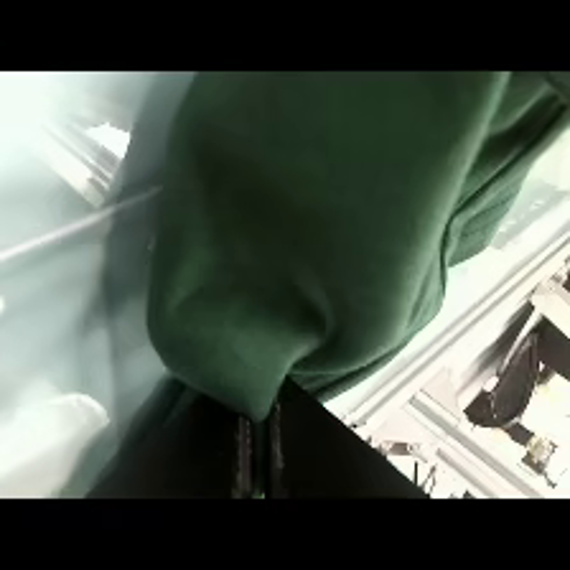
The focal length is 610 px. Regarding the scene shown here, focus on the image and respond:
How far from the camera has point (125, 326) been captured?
5.79 inches

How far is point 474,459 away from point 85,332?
0.261m

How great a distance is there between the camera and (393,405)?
1.139ft

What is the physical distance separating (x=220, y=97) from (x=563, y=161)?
0.931ft

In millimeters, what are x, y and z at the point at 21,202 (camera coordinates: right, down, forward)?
(-43, -16, 106)

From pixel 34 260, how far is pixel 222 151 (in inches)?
1.87

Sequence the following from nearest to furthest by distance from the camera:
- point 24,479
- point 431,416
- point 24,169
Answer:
point 24,169 < point 24,479 < point 431,416

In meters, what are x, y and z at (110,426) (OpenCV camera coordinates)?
(-0.042, 0.036, 0.168)

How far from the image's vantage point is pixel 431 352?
381 millimetres

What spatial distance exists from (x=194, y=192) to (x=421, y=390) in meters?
0.259

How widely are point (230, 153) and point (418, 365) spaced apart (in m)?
0.265

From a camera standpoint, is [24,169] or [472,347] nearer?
[24,169]

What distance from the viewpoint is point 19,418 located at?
0.139 m

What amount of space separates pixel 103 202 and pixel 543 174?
0.284m

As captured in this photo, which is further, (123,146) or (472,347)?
(472,347)

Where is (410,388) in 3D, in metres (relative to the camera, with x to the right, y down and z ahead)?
(0.085, 0.055, 0.358)

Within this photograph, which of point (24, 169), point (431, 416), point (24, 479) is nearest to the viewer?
point (24, 169)

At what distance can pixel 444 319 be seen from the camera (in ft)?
1.192

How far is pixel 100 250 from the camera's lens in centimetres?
12.7

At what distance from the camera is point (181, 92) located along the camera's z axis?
0.118 m

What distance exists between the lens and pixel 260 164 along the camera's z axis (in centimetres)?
13.9

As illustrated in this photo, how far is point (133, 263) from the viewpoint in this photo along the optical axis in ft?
0.447
